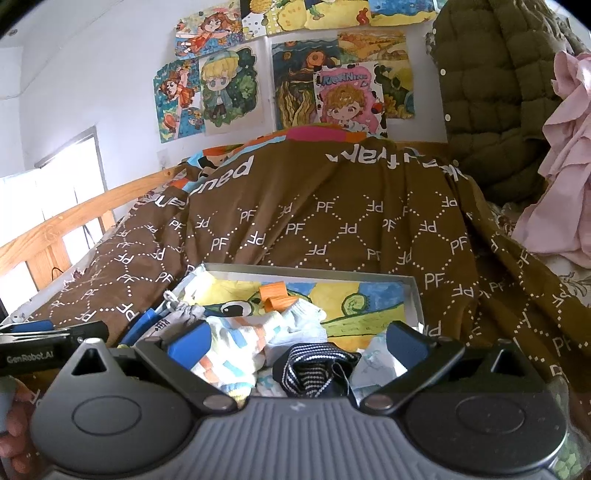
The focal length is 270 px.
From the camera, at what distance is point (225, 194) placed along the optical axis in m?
0.58

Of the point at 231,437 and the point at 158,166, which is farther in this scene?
the point at 158,166

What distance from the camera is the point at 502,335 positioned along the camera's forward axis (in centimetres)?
25.3

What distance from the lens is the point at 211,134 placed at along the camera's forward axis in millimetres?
1024

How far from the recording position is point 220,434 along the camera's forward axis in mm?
44

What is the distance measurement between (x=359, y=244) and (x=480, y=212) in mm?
280

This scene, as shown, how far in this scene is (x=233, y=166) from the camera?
659mm

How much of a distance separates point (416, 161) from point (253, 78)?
0.74 meters

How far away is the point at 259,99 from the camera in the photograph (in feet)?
3.06

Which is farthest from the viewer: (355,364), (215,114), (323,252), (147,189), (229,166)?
(215,114)

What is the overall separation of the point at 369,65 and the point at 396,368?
1015mm

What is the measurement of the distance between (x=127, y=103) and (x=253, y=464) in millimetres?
1516

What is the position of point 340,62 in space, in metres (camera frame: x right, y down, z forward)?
(0.150, -0.716, 0.819)

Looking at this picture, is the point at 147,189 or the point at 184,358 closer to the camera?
the point at 184,358

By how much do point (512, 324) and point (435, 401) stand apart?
301 millimetres

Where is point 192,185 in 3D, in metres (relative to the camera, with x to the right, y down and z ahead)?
(-0.341, -0.226, 0.803)

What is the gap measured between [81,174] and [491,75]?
1986 mm

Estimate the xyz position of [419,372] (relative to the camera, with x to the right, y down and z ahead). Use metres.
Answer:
(0.033, 0.032, 0.066)

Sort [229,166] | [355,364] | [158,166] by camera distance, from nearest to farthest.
[355,364]
[229,166]
[158,166]

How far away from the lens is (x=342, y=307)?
382mm

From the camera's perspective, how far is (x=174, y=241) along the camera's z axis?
53.4cm

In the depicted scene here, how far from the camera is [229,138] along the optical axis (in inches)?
40.29

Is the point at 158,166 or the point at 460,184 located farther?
the point at 158,166
